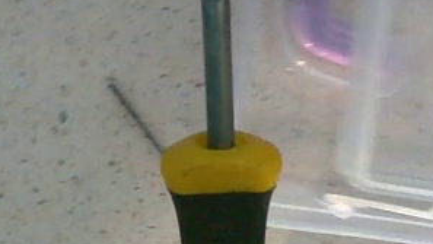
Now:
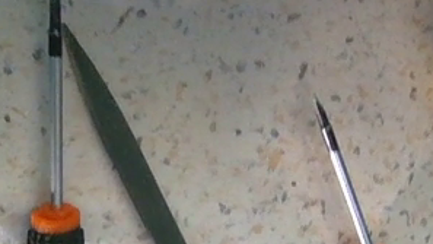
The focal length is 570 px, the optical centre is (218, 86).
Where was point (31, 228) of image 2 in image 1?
out of view
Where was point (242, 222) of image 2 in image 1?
out of view
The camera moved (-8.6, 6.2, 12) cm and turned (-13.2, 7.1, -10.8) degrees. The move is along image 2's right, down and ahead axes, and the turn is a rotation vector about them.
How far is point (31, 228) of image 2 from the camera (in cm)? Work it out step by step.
In image 1: out of view, so can't triangulate
Depth ≈ 13.1 cm
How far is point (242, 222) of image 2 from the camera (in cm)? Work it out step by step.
In image 1: out of view, so can't triangulate
Depth ≈ 15.2 cm
